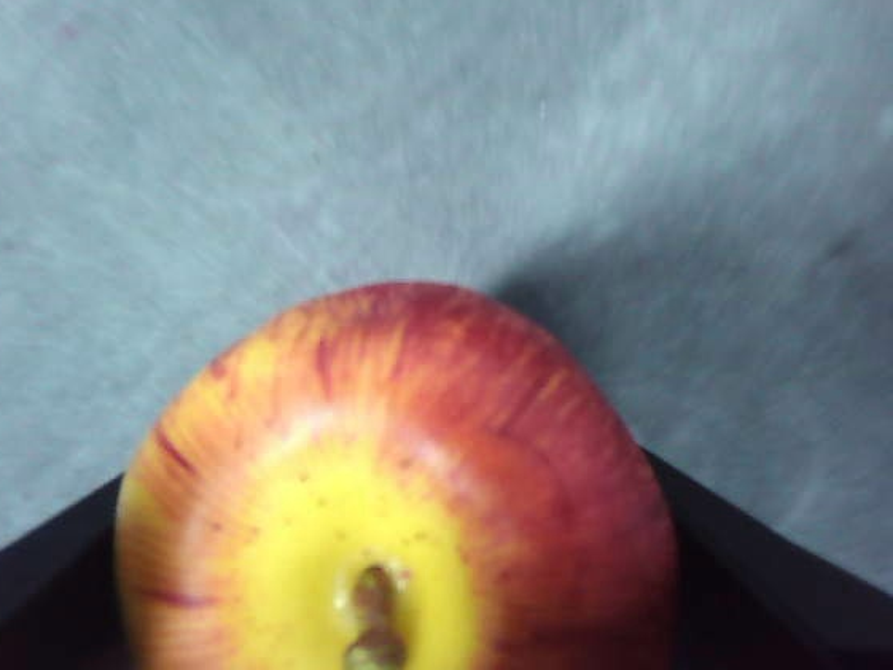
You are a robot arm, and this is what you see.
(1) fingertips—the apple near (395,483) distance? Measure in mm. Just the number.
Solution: 47
